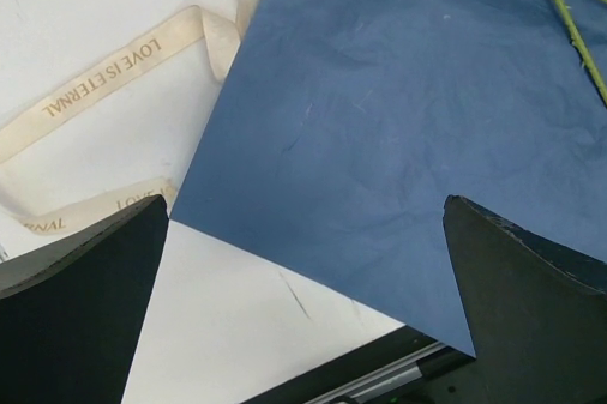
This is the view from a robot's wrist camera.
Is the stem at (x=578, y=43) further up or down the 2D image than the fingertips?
up
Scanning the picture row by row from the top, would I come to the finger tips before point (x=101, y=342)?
yes
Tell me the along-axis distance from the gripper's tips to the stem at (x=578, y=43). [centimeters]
approximately 19.9cm
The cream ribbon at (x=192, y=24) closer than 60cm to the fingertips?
yes
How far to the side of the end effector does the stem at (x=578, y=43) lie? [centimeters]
19.9cm to the right
